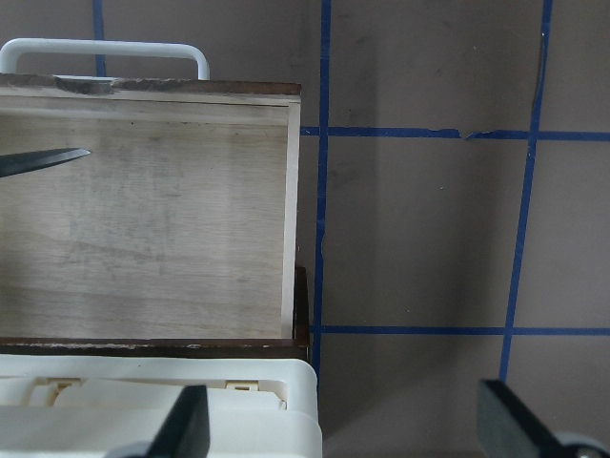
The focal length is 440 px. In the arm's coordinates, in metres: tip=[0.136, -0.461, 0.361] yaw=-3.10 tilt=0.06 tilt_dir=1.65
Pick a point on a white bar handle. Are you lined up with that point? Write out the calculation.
White bar handle: at (17, 47)
Spot straight below the gripper: (317, 231)
Error right in the picture ~ -0.238 m
Error up in the picture ~ 0.176 m
Picture right, in the arm's axes = (cos(yaw), sin(yaw)) = (cos(-3.10), sin(-3.10)) = (-0.999, -0.042)
Picture up, in the arm's axes = (-sin(yaw), cos(yaw)) = (0.042, -0.999)
Move = error right * picture right + error up * picture up = -0.238 * (-0.999, -0.042) + 0.176 * (0.042, -0.999) = (0.245, -0.166) m
Goal = tip + move = (0.136, -0.461) + (0.245, -0.166) = (0.381, -0.627) m
Length of the move = sqrt(0.245**2 + (-0.166)**2) = 0.296 m
Lined up (within 0.02 m)? 0.296 >= 0.02, so no
